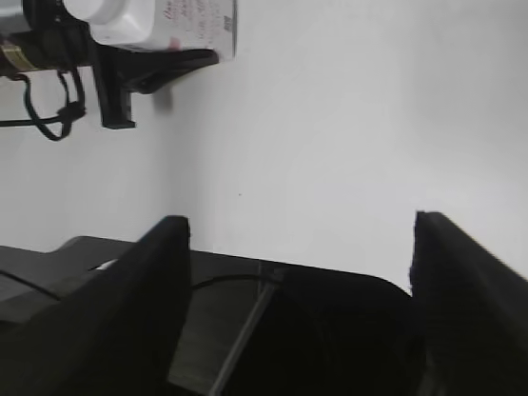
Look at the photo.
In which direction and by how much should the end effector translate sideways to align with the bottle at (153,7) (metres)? Left: 0.092 metres
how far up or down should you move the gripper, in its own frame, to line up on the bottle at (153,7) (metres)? Up: 0.032 metres
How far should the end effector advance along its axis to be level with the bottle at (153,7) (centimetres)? 21.8 centimetres
